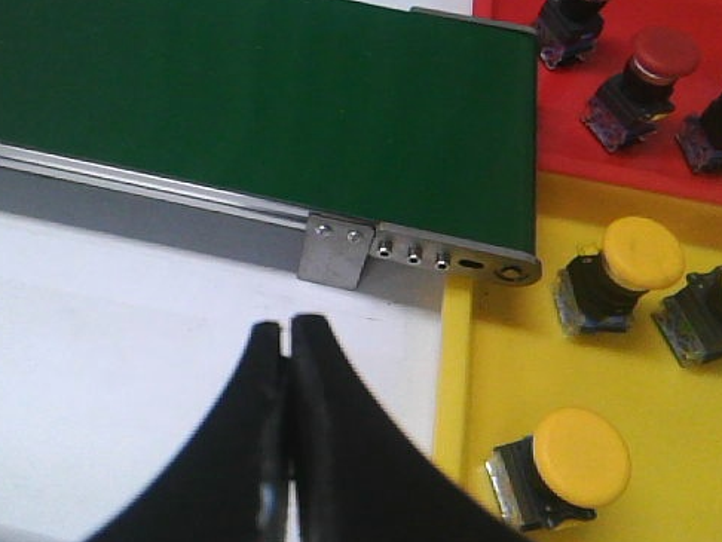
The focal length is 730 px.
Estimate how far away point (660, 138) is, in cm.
47.6
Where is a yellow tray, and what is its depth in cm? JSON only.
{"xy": [690, 423], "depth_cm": 37.7}
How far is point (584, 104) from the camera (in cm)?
49.1
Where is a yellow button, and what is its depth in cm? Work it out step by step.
Position in the image: (580, 453)
Endpoints: (550, 487), (611, 426)
Size in pixels = √((611 − 550)² + (487 − 426)²) = 86 px
Physical size ≈ 3.6 cm
Depth = focal length × physical size ÷ size in pixels = 730 × 3.6 ÷ 86 = 30.6 cm
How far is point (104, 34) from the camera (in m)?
0.405
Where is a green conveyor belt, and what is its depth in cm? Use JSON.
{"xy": [329, 104], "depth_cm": 39.0}
